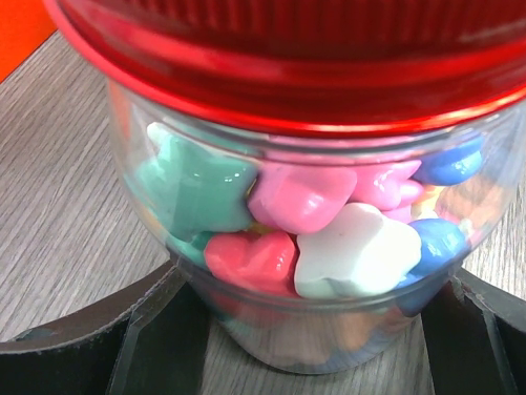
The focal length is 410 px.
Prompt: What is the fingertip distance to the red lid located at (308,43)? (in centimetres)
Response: 10.9 cm

